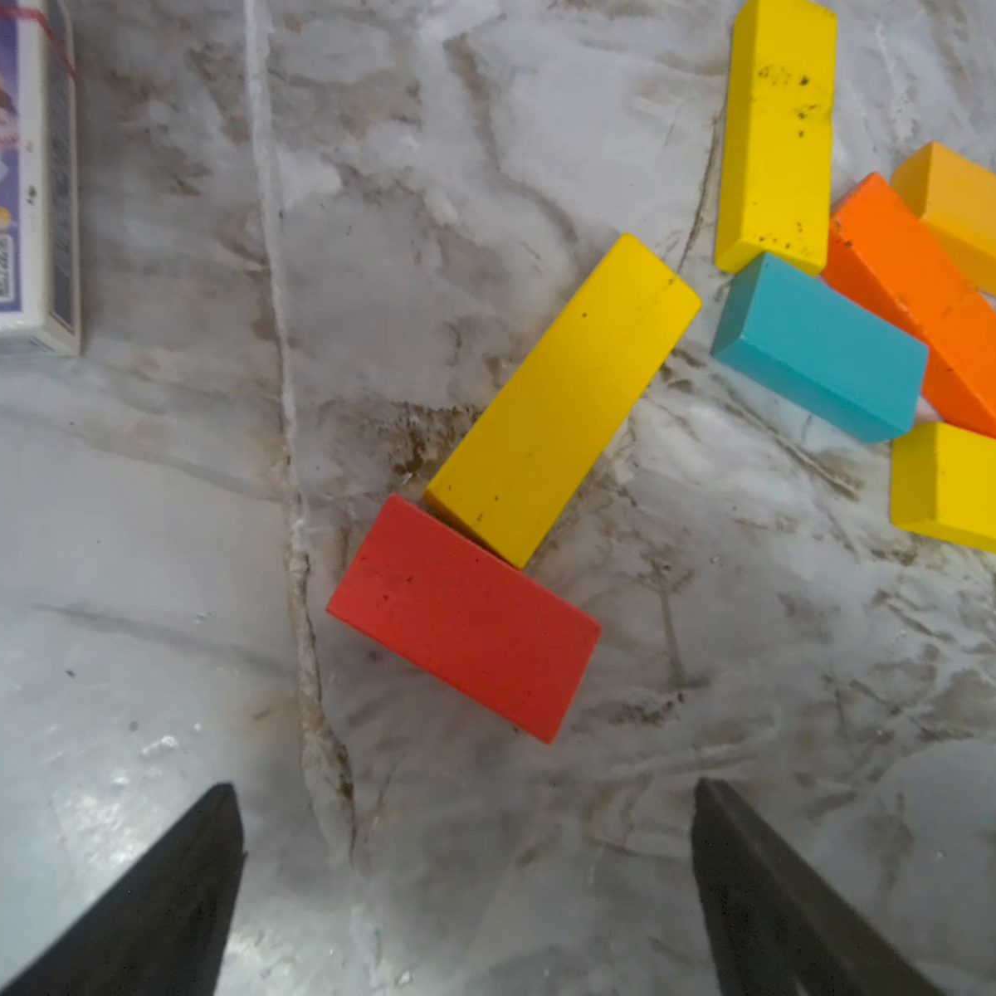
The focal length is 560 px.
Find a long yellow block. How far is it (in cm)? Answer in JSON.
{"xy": [501, 489], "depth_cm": 13.7}
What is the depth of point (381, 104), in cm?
16.2
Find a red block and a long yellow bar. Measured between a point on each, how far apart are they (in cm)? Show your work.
Red block: pixel (429, 593), depth ≈ 12.9 cm
Long yellow bar: pixel (783, 39), depth ≈ 18.1 cm
Difference in the image plane ≈ 19.4 cm
Depth difference = 18.1 - 12.9 = 5.2 cm
Total distance = sqrt(difference in the image plane^2 + depth difference^2) = sqrt(19.4^2 + 5.2^2) = 20.1 cm
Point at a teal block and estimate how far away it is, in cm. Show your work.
Location: (839, 361)
Edge pixels: (728, 296), (916, 403)
Size in pixels = sqrt((916 - 728)^2 + (403 - 296)^2) = 216 px
Actual size ≈ 6.3 cm
Depth = focal length * actual size / size in pixels = 560 * 6.3 / 216 = 16.3 cm
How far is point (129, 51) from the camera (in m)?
0.149
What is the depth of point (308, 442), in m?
0.144
